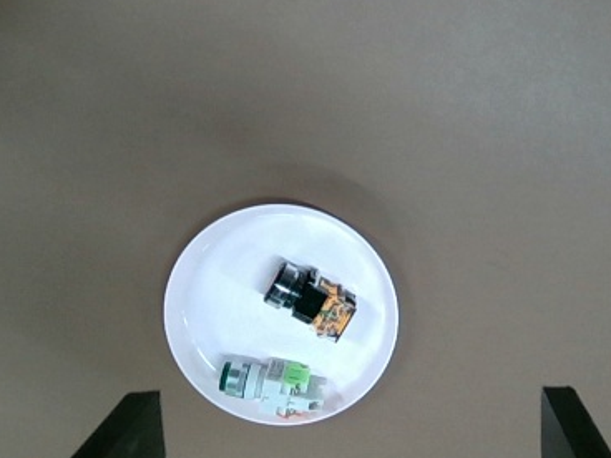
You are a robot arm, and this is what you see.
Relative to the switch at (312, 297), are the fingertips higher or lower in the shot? lower
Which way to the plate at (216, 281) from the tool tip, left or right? left
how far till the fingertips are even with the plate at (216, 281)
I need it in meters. approx. 0.337m
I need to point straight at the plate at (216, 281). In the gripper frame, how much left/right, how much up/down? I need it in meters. 0.126m left, then 0.070m down
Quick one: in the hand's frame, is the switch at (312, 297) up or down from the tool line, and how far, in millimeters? 76mm down
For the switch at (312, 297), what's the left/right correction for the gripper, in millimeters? 48mm left
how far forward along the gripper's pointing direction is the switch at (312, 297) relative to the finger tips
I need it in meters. approx. 0.315m
